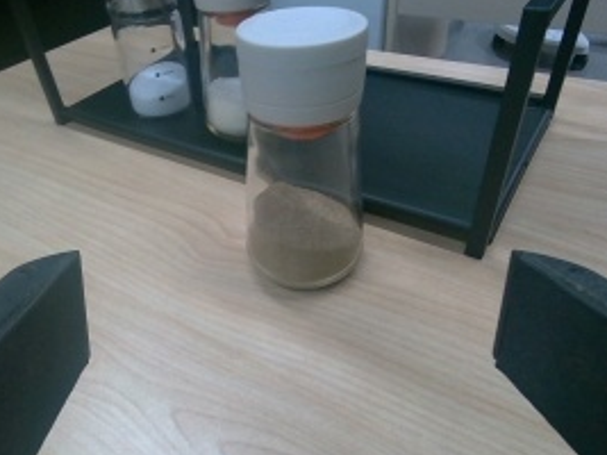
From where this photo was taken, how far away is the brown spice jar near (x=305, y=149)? 23.6 cm.
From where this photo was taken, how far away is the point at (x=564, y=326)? 8.6 cm.
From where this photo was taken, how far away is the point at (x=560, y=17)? 148.5 cm.
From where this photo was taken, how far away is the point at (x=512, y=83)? 23.6 cm.
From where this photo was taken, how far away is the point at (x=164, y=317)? 27.2 cm.
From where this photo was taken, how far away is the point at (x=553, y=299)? 8.8 cm.
